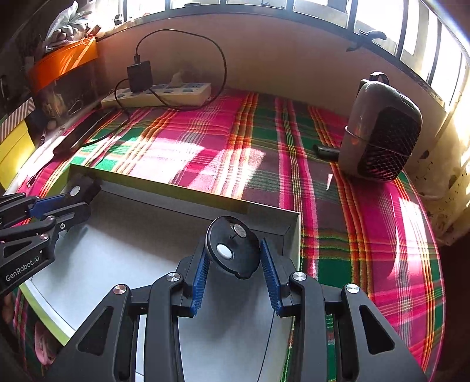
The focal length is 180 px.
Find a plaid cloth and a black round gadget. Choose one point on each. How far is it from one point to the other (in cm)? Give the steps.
Plaid cloth: pixel (366, 234), depth ≈ 15.3 cm
Black round gadget: pixel (232, 246), depth ≈ 10.7 cm
Gap across the image ≈ 14.3 cm
Depth gap = 15.3 − 10.7 = 4.6 cm
Total distance = √(gap across the image² + depth gap²) = √(14.3² + 4.6²) = 15.0 cm
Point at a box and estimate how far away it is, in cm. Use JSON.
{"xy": [142, 226], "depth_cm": 14.2}
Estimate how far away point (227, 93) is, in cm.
34.8
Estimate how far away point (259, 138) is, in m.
0.236
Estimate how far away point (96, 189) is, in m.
0.140
